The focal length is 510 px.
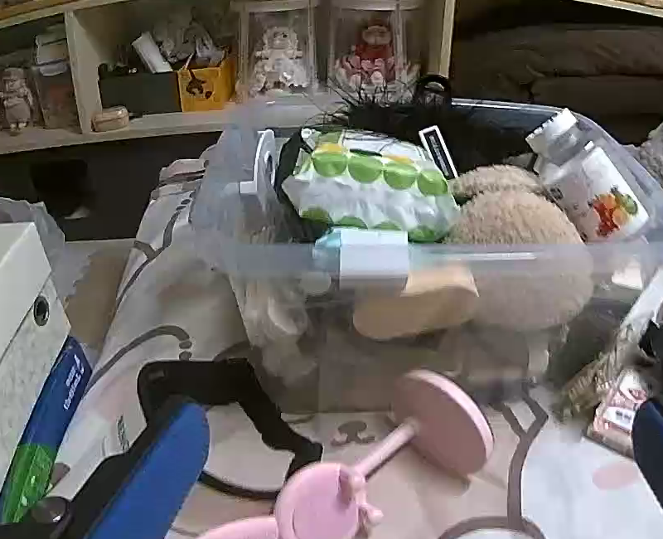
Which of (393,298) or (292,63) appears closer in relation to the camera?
(393,298)

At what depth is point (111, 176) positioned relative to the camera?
0.98 meters

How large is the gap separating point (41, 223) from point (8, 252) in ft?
2.21

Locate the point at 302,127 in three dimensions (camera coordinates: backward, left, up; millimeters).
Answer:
(-494, 31, 140)

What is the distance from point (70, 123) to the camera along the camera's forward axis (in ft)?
3.07

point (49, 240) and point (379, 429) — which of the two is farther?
point (49, 240)

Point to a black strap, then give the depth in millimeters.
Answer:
[248,409], 447 millimeters

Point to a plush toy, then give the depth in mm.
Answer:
[521, 226], 348 mm

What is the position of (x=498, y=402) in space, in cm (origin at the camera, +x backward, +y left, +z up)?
(-44.8, -15.4, -12.7)

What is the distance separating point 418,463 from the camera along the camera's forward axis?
39.8cm

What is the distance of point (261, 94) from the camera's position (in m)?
0.95

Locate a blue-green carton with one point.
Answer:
(49, 434)

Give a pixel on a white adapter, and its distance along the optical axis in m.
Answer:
[372, 259], 0.332 m

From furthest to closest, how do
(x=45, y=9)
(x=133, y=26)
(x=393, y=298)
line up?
(x=133, y=26) → (x=45, y=9) → (x=393, y=298)

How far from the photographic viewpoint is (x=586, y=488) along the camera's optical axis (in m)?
0.36

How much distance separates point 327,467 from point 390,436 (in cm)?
7.2

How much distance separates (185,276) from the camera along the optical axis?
1.883ft

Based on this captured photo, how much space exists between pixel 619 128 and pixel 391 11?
0.48 m

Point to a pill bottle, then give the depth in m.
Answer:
(596,185), 0.349 m

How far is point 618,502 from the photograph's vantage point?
34.1 centimetres

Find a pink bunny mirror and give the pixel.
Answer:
(322, 508)

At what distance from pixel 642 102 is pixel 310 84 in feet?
2.09

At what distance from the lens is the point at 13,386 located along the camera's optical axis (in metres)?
0.35
